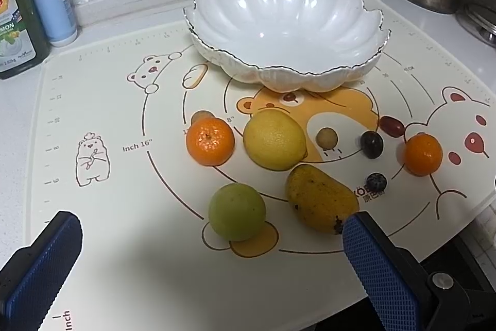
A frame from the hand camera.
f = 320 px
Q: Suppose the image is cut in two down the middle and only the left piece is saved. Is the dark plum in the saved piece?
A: no
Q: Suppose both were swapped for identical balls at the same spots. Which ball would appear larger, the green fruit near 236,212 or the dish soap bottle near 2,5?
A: the green fruit
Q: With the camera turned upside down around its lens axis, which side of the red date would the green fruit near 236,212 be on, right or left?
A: right
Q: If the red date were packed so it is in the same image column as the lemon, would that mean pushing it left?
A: yes
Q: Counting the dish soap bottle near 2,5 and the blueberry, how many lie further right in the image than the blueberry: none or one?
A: none
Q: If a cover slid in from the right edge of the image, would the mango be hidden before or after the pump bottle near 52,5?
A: before
